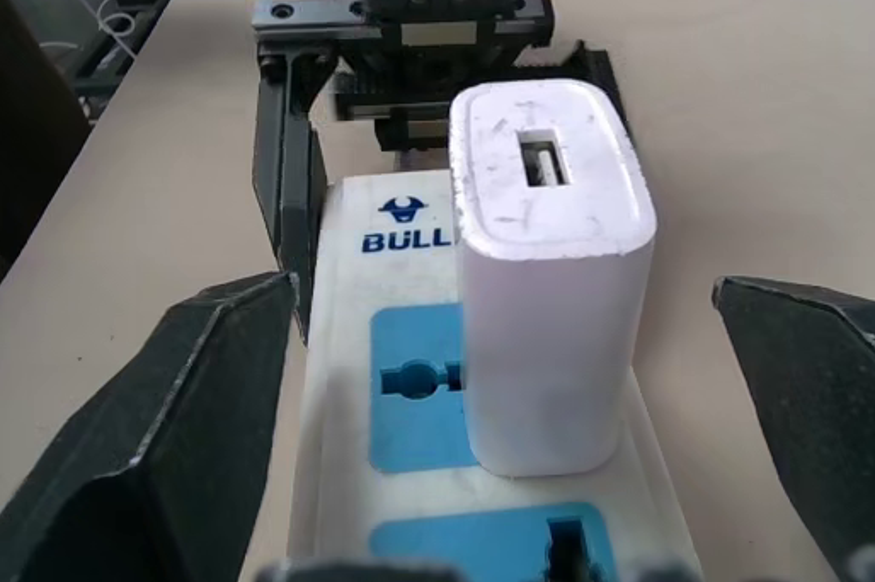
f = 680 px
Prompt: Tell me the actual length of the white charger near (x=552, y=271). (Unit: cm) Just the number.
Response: 5.7

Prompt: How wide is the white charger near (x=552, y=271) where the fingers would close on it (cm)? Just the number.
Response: 2.2

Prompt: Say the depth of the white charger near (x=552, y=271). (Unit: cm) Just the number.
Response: 7.7

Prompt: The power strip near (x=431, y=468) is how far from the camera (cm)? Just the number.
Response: 10.1

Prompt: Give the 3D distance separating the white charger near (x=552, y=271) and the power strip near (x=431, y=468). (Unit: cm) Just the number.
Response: 4.2

